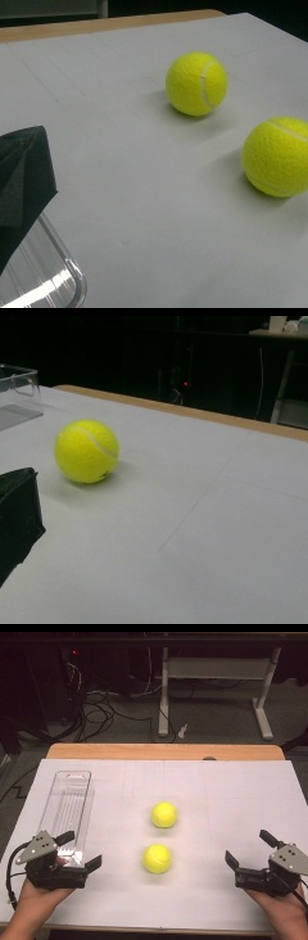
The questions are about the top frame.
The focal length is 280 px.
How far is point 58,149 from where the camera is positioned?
0.25 metres

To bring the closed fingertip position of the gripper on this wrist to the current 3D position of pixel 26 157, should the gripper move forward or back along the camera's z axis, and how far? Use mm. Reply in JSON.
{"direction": "back", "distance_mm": 32}

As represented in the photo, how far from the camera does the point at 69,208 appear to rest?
0.21 metres

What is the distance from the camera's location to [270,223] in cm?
21.6

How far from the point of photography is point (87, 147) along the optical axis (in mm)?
258

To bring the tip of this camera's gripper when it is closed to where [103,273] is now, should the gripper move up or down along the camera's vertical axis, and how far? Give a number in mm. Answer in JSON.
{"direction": "down", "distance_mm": 79}

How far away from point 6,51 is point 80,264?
30.9 centimetres

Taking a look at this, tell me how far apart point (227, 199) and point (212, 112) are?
0.421ft

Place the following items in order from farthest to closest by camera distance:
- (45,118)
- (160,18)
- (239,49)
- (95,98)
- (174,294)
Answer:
1. (160,18)
2. (239,49)
3. (95,98)
4. (45,118)
5. (174,294)

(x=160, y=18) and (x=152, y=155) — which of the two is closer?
(x=152, y=155)

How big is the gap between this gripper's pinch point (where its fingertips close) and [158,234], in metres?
0.11

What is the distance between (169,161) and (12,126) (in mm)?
149

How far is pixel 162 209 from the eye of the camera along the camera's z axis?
217 millimetres

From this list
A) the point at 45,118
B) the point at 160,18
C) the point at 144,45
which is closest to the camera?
the point at 45,118

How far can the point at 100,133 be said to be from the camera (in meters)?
0.27

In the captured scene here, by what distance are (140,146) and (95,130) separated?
4.8 cm

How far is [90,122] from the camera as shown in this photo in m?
0.28

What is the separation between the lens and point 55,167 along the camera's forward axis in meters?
0.24

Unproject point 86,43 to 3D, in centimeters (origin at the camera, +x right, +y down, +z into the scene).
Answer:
(-9.8, -16.3, 41.8)

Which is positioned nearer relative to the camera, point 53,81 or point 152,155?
point 152,155

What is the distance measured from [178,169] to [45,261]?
126 millimetres

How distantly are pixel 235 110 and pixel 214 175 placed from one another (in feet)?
0.39

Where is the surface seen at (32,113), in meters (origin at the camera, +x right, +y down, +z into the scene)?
(-0.118, -0.040, 0.285)

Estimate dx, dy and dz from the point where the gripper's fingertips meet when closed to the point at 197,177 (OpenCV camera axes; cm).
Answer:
(2.4, 2.6, 13.9)

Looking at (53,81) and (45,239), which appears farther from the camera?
(53,81)

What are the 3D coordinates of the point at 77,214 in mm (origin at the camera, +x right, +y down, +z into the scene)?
(-54, 44, 206)

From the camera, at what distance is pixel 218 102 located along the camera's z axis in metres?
0.29
